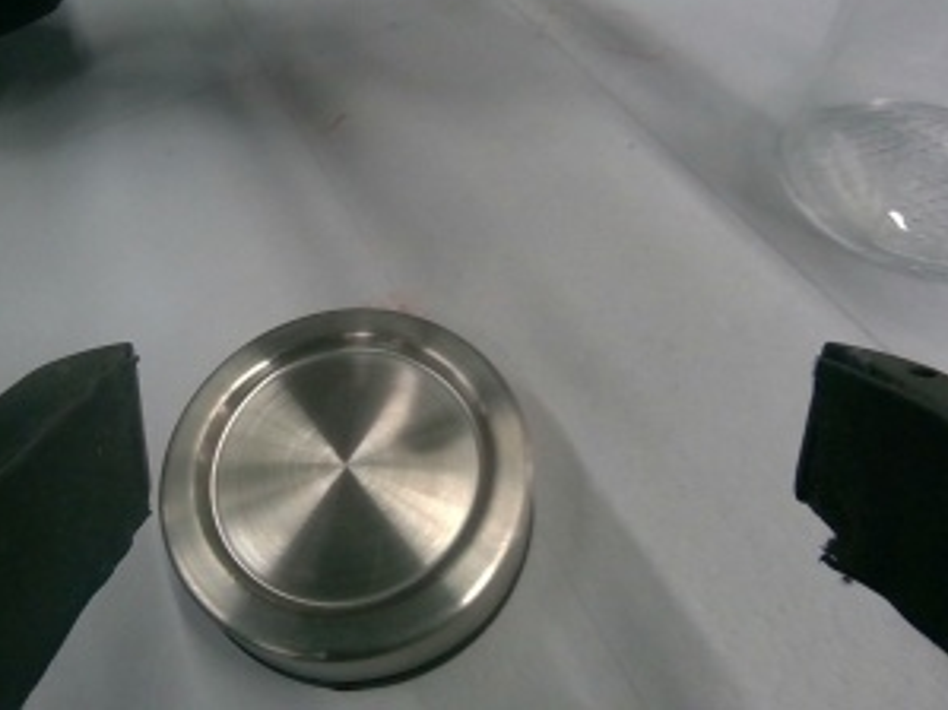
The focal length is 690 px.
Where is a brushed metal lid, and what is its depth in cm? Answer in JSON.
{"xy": [347, 473], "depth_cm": 13.1}
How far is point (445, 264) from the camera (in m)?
0.182
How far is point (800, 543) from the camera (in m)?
0.135
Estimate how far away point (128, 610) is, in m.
0.138
